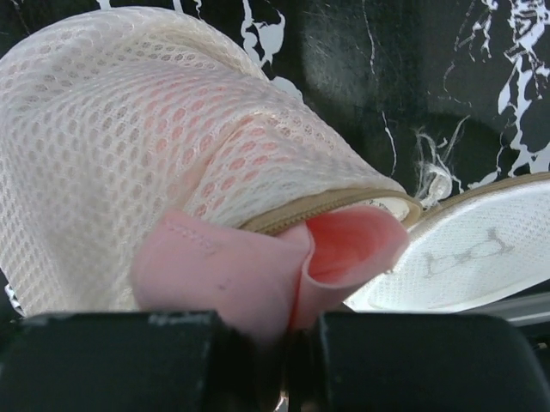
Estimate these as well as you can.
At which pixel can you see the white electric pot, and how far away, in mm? I'd need a view that shows the white electric pot, and this one doesn't.
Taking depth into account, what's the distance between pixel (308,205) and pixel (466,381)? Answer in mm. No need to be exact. Around 48 millimetres.
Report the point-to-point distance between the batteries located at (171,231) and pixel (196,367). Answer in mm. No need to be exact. I can't tell, because I don't see any batteries.
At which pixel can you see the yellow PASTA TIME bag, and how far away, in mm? The camera can't see the yellow PASTA TIME bag from here.
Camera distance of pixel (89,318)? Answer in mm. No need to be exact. Around 34 millimetres.
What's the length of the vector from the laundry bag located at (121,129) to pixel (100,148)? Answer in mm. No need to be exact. Around 9 millimetres.
